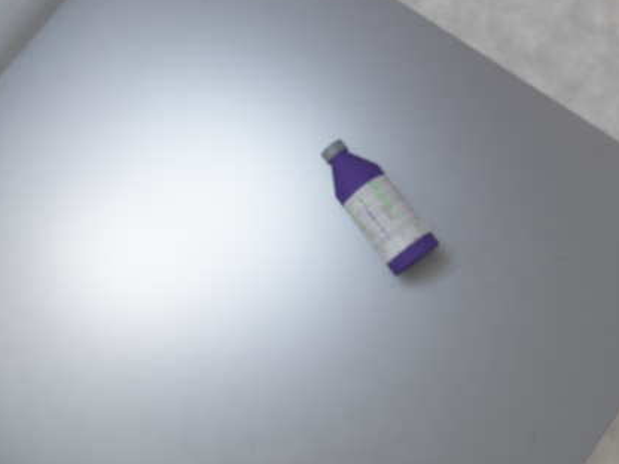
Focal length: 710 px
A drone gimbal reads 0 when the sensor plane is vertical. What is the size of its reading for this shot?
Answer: ~78 deg
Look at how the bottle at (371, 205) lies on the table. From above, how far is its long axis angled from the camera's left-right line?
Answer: ~54 deg
